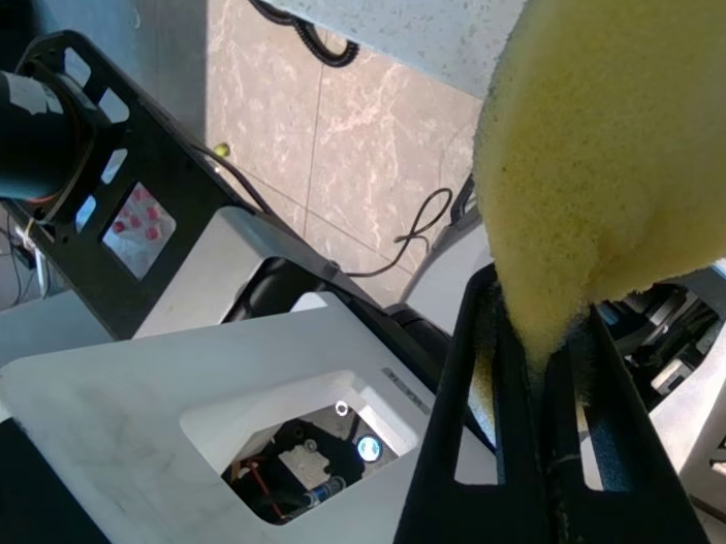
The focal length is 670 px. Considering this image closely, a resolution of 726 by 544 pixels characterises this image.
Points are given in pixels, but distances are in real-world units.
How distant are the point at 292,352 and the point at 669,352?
868mm

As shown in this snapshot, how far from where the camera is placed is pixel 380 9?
0.332 m

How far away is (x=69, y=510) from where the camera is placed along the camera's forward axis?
8.50 inches

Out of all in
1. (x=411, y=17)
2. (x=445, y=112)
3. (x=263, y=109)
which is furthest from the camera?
(x=263, y=109)

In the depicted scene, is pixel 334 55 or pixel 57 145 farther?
pixel 334 55

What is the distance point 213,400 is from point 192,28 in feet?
5.830

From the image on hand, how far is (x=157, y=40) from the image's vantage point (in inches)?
78.59

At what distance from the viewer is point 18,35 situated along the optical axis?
2279 millimetres

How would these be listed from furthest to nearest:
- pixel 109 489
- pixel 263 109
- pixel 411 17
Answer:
pixel 263 109, pixel 411 17, pixel 109 489

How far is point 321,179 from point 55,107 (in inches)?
49.11

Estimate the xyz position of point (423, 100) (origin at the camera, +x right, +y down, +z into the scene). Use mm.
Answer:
(139, -374, 1489)

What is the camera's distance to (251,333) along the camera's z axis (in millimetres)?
362

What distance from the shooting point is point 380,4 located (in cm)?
33.1

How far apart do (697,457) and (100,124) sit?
0.949 metres

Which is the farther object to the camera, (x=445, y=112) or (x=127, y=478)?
(x=445, y=112)

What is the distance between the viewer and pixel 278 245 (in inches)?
19.04

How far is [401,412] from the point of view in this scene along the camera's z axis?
395 mm

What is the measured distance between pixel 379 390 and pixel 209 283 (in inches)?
6.43

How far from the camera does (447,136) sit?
1474mm

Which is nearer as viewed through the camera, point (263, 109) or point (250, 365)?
point (250, 365)

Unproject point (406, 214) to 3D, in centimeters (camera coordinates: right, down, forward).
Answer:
(10.9, -13.5, 160.3)

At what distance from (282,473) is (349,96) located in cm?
126.6

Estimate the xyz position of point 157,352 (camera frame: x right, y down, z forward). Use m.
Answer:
(-0.087, 0.035, 0.301)
